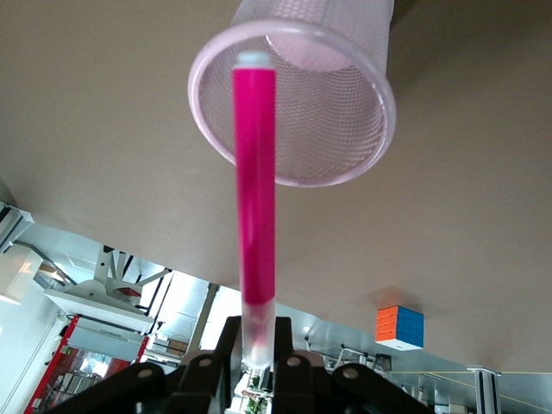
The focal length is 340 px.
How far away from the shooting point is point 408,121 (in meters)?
0.25

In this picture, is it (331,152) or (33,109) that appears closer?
(331,152)

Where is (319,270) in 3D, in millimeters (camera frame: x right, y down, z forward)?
(64, 94, 525)

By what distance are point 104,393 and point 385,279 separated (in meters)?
0.46

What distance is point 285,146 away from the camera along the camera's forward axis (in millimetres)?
183

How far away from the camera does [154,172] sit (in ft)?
1.26

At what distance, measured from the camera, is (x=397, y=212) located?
34.6 centimetres

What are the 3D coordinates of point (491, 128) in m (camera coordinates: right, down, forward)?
(0.151, -0.058, 0.235)

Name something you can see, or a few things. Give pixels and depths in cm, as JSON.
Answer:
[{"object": "pink marker", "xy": [255, 185], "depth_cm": 10.1}]

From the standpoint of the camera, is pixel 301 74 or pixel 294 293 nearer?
pixel 301 74

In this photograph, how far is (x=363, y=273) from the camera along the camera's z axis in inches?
19.74

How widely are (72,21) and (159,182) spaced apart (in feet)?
0.63

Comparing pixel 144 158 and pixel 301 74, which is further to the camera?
pixel 144 158

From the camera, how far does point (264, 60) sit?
88 millimetres

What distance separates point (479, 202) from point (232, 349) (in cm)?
27.4

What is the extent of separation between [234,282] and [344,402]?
23.12 inches

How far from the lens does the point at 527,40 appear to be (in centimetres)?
18.3

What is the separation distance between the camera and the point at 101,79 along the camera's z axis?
27.6 centimetres
